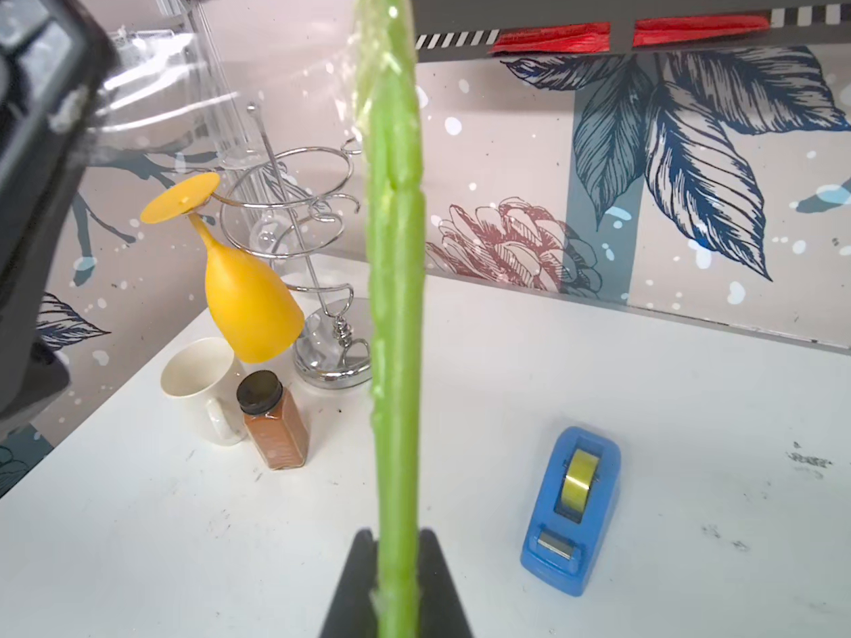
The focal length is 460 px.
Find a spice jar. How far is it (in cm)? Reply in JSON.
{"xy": [274, 423], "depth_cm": 44.6}
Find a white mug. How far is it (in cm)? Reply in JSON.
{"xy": [216, 423], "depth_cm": 45.5}
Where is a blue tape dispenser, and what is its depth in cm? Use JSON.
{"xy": [581, 480], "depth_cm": 37.4}
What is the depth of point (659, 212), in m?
0.54
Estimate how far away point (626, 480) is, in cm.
42.7
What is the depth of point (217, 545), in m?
0.45
